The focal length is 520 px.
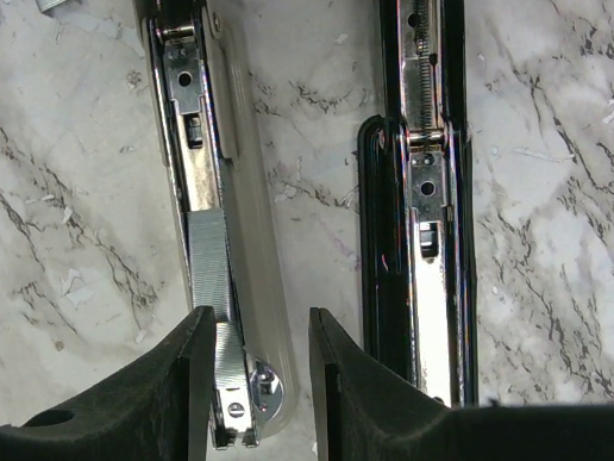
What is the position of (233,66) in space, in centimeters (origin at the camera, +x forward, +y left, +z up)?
(17.5, 2.5, 5.5)

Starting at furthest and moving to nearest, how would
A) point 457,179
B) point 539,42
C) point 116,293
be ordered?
point 116,293 > point 539,42 > point 457,179

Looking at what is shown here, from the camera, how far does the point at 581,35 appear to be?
174mm

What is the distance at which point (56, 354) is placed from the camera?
20.4 cm

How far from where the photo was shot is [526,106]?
17.8 cm

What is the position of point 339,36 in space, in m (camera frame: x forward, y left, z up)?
(0.179, -0.011, 0.066)

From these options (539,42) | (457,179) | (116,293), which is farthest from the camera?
(116,293)

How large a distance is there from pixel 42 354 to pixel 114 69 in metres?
0.117

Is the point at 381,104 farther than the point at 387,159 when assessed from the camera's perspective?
Yes

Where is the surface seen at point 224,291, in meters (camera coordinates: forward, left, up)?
(0.162, 0.026, -0.019)

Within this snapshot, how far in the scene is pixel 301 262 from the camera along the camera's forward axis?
0.191 metres

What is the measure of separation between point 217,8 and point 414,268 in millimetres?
111

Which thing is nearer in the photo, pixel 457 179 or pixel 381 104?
pixel 457 179

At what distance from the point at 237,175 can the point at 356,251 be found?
0.167 feet

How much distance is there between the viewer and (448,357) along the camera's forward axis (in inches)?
6.44

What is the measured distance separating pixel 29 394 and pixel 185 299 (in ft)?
0.268

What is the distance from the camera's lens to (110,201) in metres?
0.193

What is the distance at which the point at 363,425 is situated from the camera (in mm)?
65

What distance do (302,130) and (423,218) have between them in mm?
55

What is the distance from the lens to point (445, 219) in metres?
0.159

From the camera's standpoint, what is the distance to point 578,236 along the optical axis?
183 millimetres

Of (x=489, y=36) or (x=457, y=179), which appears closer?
(x=457, y=179)
